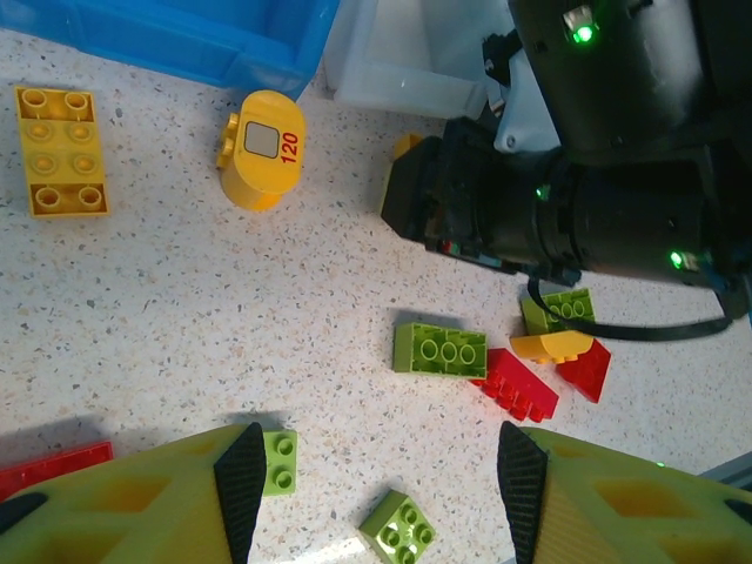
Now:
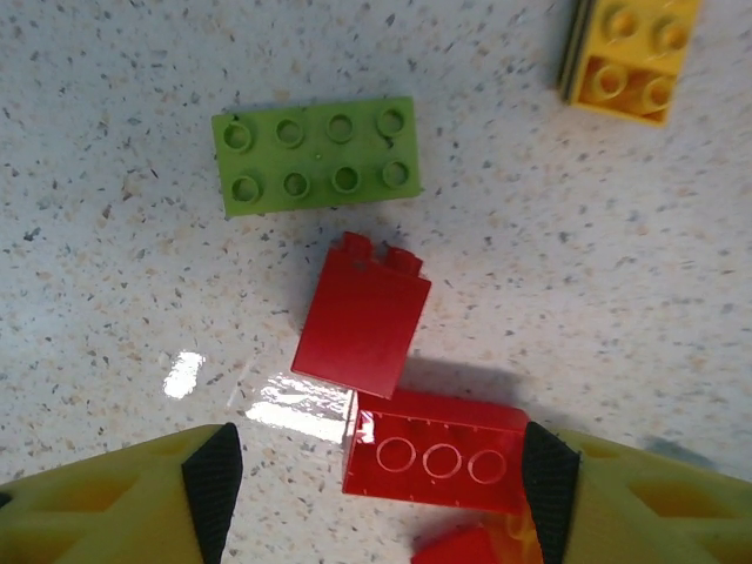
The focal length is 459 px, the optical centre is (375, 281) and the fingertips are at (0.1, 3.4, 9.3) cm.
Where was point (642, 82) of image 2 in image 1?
[74, 192]
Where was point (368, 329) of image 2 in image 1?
out of view
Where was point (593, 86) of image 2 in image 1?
[37, 201]
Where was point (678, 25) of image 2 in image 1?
[83, 156]
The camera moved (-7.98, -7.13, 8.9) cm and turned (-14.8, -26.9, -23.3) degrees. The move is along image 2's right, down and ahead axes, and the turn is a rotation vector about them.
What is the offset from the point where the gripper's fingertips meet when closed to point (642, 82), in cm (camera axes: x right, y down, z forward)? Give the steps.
Match in image 1: (74, 192)
Lens distortion: small
Without the rotation = (74, 192) rotated by (14.8, 26.9, 23.3) degrees = (381, 16)
Disparity in x = 381 − 642 = -261 px
Pixels from centre = 381 − 375 = 6 px
Depth = (focal length × move right − pixels from centre × move ahead) / disparity = (459 × (-7.98) − 6 × 8.9) / (-261) = (-3662.82 − 53.4) / (-261) = -3716.22 / (-261) = 14.2 cm
Right of the camera = (x − centre x) × depth / focal length = (642 − 375) × 14.2 / 459 = 8.3 cm
Down from the camera = (y − centre y) × depth / focal length = (82 − 281) × 14.2 / 459 = -6.2 cm
From the fingertips = (right, down, depth) − fingertips = (8.3, -6.2, 14.2) − (0.1, 3.4, 9.3) = (8.2, -9.6, 4.9) cm
Is that point where the fingertips would close? no
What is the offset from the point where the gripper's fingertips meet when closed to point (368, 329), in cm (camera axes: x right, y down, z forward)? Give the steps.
Match in image 1: out of view, so can't triangulate
Depth ≈ 13.5 cm
Right of the camera = (x − centre x) × depth / focal length = (368 − 375) × 13.5 / 459 = -0.2 cm
Down from the camera = (y − centre y) × depth / focal length = (329 − 281) × 13.5 / 459 = 1.4 cm
From the fingertips = (right, down, depth) − fingertips = (-0.2, 1.4, 13.5) − (0.1, 3.4, 9.3) = (-0.3, -2.0, 4.2) cm
Is that point where the fingertips would close? no
